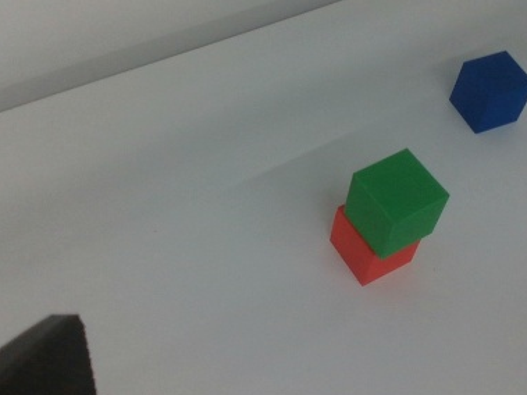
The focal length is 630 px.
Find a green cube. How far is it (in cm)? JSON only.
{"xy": [396, 199], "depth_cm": 43.0}
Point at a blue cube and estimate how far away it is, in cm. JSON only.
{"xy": [492, 88], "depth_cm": 58.4}
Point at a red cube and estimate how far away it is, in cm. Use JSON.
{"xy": [369, 266], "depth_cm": 47.3}
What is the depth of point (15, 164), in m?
0.530
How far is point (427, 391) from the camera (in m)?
0.454
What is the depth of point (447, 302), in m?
0.496
